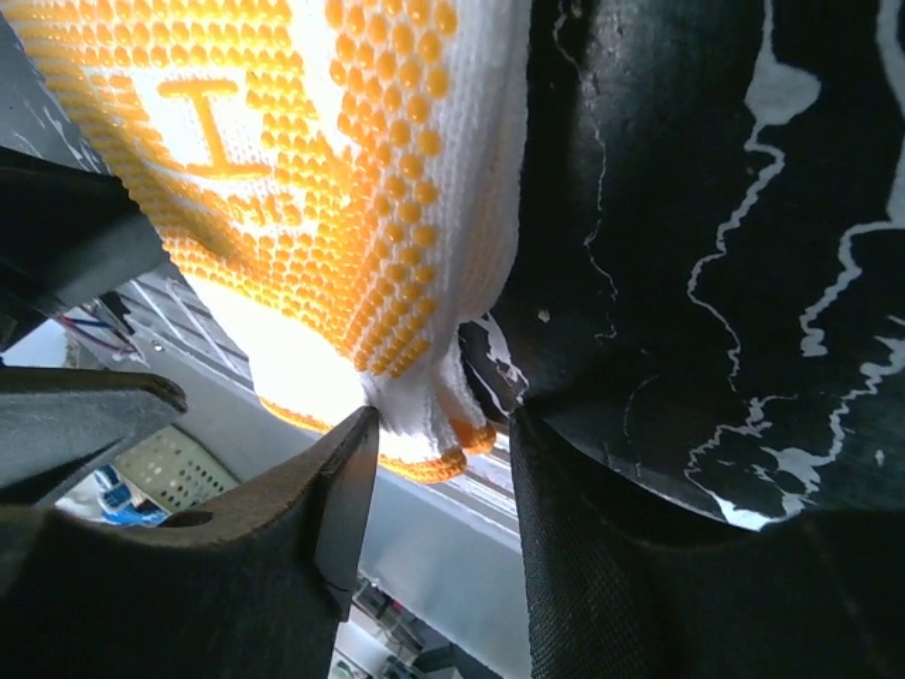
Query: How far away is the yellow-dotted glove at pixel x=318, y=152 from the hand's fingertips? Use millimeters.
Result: 79 mm away.
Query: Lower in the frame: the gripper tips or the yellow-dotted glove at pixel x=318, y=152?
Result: The gripper tips are lower in the frame.
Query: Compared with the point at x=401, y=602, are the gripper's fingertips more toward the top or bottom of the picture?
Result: The gripper's fingertips are closer to the top edge than the point at x=401, y=602.
